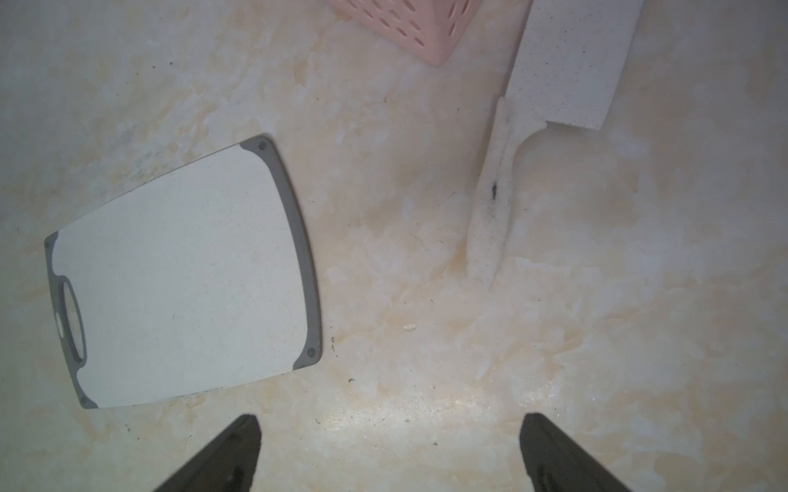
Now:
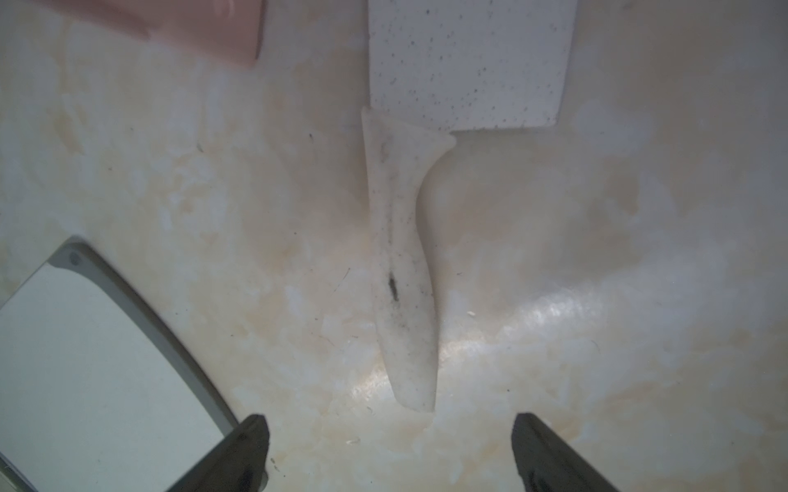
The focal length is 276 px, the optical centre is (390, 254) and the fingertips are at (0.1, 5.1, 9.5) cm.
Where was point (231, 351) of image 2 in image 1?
[342, 237]
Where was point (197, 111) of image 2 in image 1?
[393, 80]
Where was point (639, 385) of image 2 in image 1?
[627, 309]
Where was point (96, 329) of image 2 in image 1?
[243, 200]
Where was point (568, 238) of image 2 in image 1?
[596, 199]
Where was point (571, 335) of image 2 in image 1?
[587, 265]
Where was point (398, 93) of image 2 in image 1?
[521, 95]
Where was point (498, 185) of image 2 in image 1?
[562, 159]
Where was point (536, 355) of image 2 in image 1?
[562, 275]
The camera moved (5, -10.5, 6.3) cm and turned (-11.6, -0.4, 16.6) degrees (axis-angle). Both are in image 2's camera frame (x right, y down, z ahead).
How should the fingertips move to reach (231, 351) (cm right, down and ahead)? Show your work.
Match in image 1: (342, 237)
Lens distortion: small
Corrected for the turn = (342, 237) rotated by (11.6, 0.4, -16.6) degrees = (332, 195)
Disparity in y = 195 - 351 = -156 px
Pixels from centre = 195 - 254 = -59 px
Depth = (focal length * move down - pixels from centre * move ahead) / disparity = (276 * (-10.5) - (-59) * 6.3) / (-156) = (-2898 - (-371.7)) / (-156) = -2526.3 / (-156) = 16.2 cm
Right of the camera ~ -9.3 cm
Down from the camera ~ 5.3 cm
Offset = (right, down, depth) - fingertips = (-9.3, 5.3, 16.2) - (0.1, 5.1, 9.5) = (-9.4, 0.2, 6.7) cm
Would closing now pinch that exact spot? no
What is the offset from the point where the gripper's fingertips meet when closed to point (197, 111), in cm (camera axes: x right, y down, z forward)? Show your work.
Match in image 1: (393, 80)
Lens distortion: small
Corrected for the turn = (393, 80) rotated by (11.6, 0.4, -16.6) degrees = (328, -2)
Disparity in x = 328 - 197 = 131 px
Pixels from centre = 328 - 390 = -62 px
Depth = (focal length * move right - pixels from centre * move ahead) / disparity = (276 * 5 - (-62) * 6.3) / 131 = (1380 - (-390.6)) / 131 = 1770.6 / 131 = 13.5 cm
Right of the camera ~ -9.5 cm
Down from the camera ~ -6.5 cm
Offset = (right, down, depth) - fingertips = (-9.5, -6.5, 13.5) - (0.1, 5.1, 9.5) = (-9.6, -11.6, 4.0) cm
Would closing now pinch that exact spot? no
